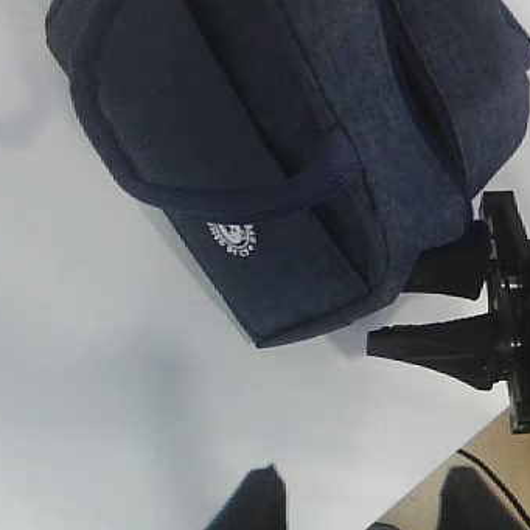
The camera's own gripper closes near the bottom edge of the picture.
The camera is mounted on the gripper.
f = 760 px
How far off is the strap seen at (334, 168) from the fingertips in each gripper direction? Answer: The strap seen at (334, 168) is 0.4 inches left, 0.9 inches up and 7.3 inches forward.
